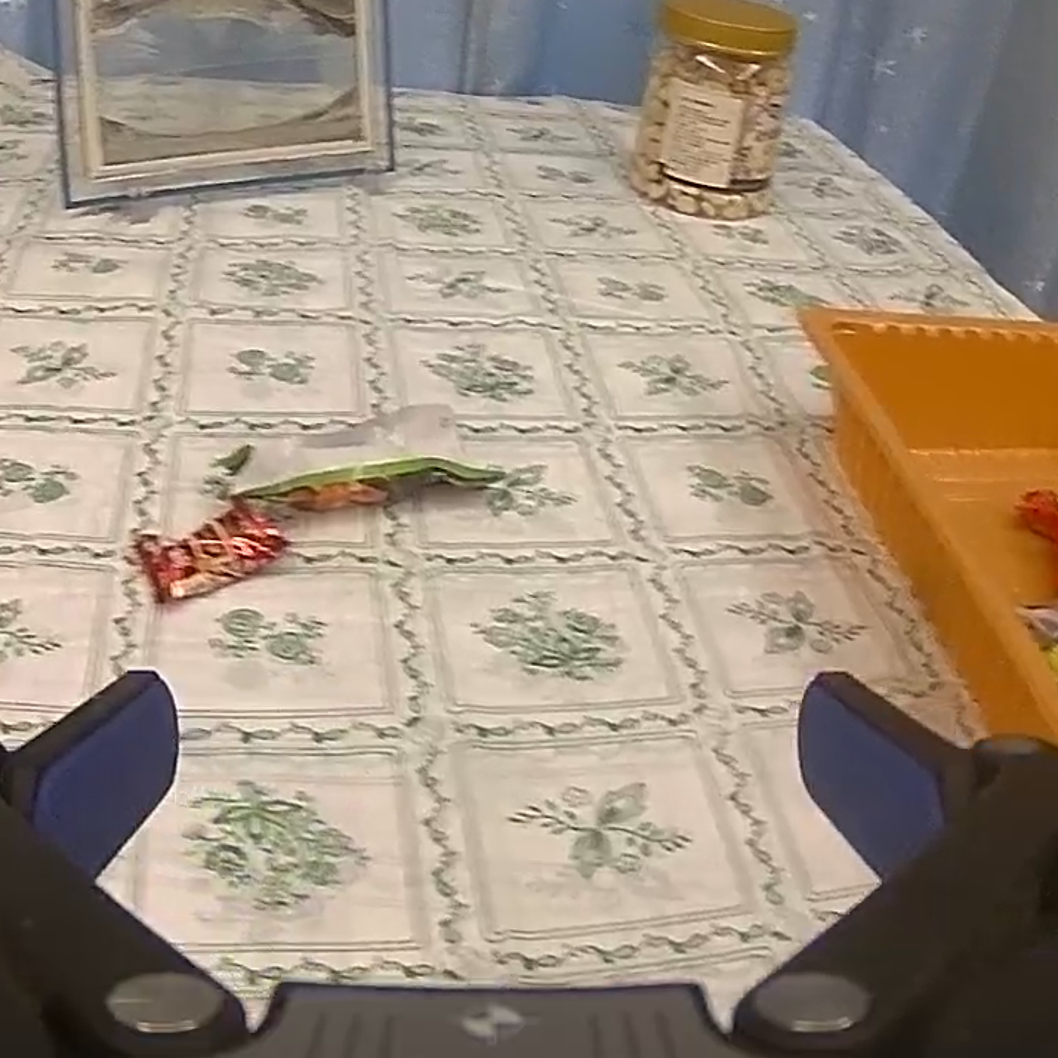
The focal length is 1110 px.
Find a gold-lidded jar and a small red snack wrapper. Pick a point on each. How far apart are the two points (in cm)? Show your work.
Gold-lidded jar: pixel (719, 73), depth: about 70.0 cm
Small red snack wrapper: pixel (241, 540), depth: about 40.6 cm
Offset across the image: about 36.8 cm
Depth offset = 70.0 - 40.6 = 29.4 cm
Total distance = sqrt(offset across the image^2 + depth offset^2) = sqrt(36.8^2 + 29.4^2) = 47.1 cm
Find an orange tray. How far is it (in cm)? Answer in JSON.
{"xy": [958, 413], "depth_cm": 53.0}
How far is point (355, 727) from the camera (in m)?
0.36
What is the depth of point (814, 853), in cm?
33.0
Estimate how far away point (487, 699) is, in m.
0.38
